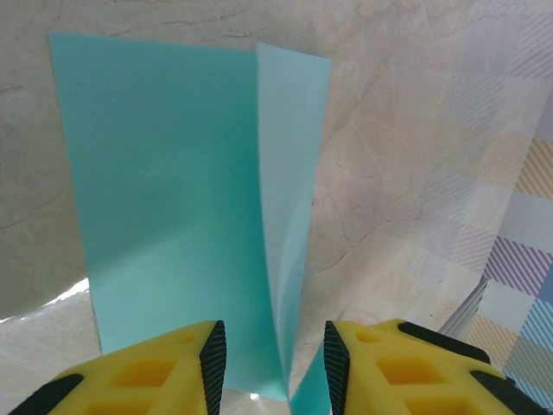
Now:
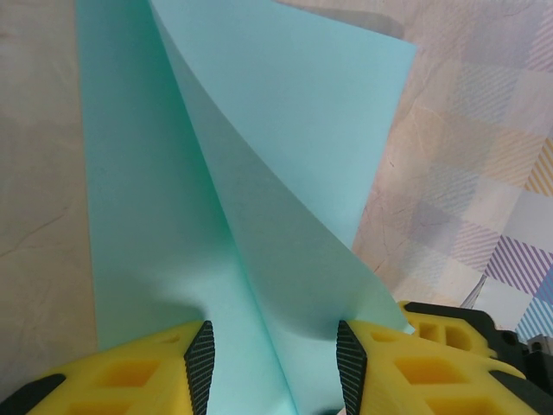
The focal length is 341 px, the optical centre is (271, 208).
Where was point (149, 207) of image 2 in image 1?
[118, 195]
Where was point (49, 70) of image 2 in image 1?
[45, 105]
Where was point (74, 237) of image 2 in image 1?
[65, 214]
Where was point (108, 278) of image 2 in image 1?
[90, 246]
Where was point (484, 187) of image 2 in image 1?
[458, 187]
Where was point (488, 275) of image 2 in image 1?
[488, 277]
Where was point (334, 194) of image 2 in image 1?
[280, 189]
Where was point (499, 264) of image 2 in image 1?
[498, 264]
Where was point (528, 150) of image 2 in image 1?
[509, 152]
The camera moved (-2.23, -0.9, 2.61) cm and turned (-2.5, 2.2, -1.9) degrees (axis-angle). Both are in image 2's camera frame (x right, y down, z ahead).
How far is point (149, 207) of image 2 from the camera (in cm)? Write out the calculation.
Same point in image 1: (118, 195)
Lens distortion: small
Corrected for the turn = (118, 195) rotated by (2.5, -2.2, 1.9) degrees = (102, 174)
Shift in x = 102 - 149 = -47 px
Pixels from centre = 102 - 271 = -169 px
Depth = (focal length · move right - pixels from centre · move ahead) / shift = (341 · (-2.23) - (-169) · 2.61) / (-47) = (-760.43 - (-441.09)) / (-47) = -319.34 / (-47) = 6.8 cm
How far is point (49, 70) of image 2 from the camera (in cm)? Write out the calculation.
Same point in image 1: (45, 105)
Lens distortion: small
Corrected for the turn = (45, 105) rotated by (2.5, -2.2, 1.9) degrees = (26, 77)
Shift in x = 26 - 49 = -23 px
Pixels from centre = 26 - 271 = -245 px
Depth = (focal length · move right - pixels from centre · move ahead) / shift = (341 · (-2.23) - (-245) · 2.61) / (-23) = (-760.43 - (-639.45)) / (-23) = -120.98 / (-23) = 5.3 cm
